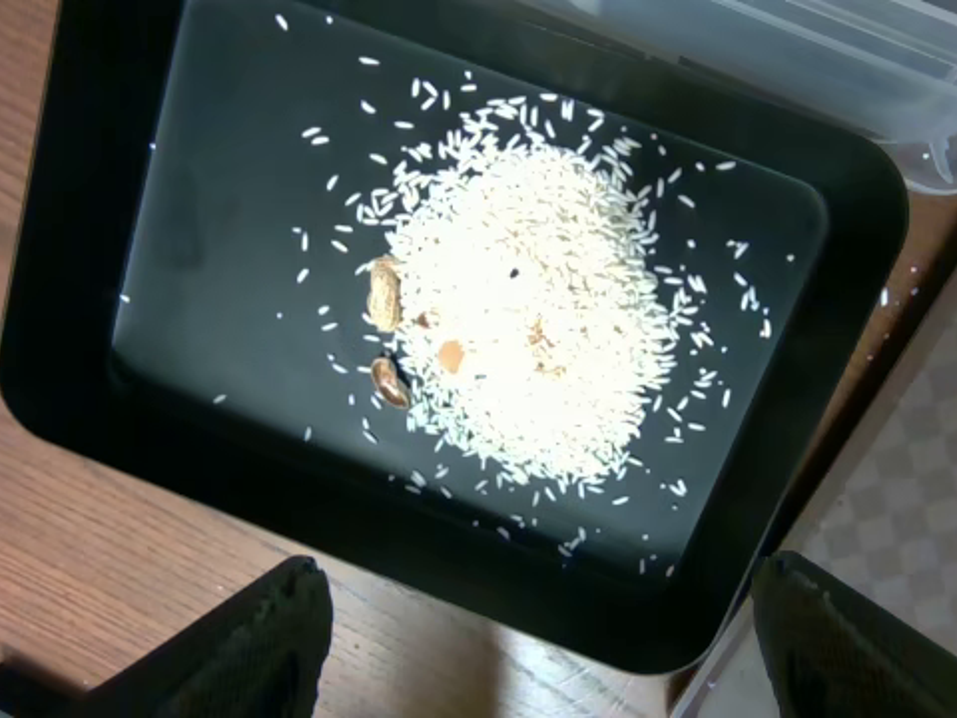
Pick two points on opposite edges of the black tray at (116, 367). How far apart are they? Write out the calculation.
True size ≈ 27.6 cm
Edge pixels: (41, 135), (810, 430)
Apparent size = √((810 - 41)² + (430 - 135)²) = 824 px
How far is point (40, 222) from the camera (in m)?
0.23
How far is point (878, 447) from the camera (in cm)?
23.8
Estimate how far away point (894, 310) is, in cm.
23.1
